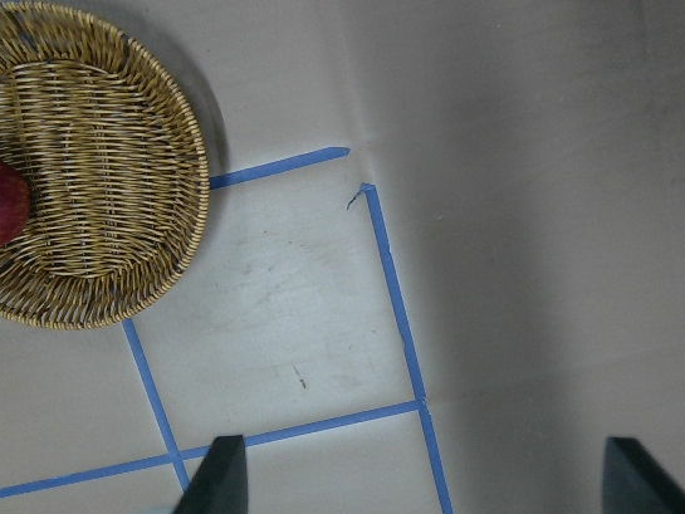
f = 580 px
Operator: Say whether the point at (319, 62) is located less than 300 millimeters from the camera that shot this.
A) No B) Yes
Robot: A
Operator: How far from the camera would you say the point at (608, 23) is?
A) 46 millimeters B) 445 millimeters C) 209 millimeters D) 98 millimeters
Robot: B
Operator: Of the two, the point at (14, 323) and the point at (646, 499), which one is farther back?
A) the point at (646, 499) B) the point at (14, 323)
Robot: B
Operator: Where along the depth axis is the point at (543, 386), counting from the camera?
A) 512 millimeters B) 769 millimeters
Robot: A
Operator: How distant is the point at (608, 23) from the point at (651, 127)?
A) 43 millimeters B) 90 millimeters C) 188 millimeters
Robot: B
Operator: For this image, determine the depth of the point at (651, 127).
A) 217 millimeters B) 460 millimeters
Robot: B
